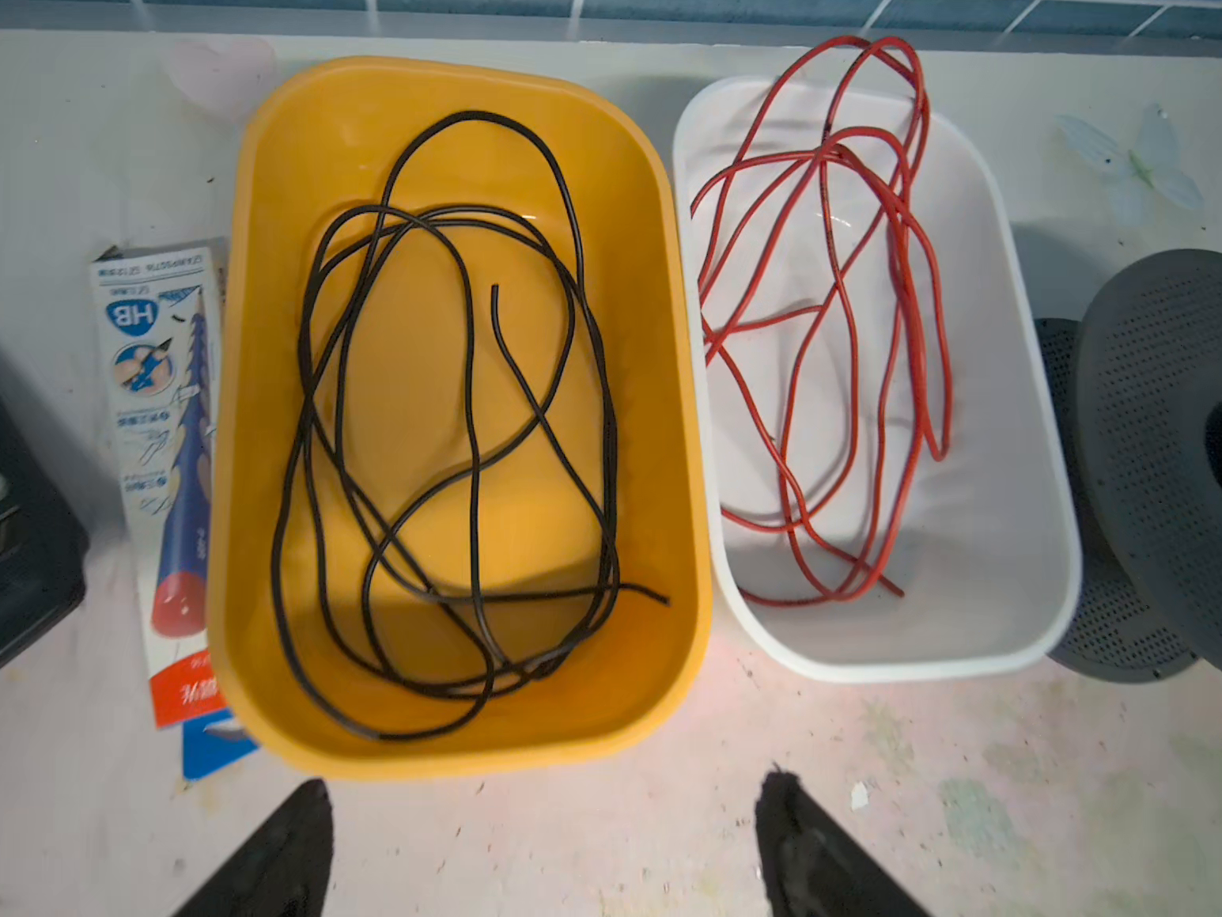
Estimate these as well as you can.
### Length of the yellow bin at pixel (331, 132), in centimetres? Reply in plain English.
24.9 centimeters or so.

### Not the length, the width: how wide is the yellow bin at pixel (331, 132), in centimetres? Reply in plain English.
About 17.0 centimeters across.

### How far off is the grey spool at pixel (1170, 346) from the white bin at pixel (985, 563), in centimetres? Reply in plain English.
13.1 centimeters

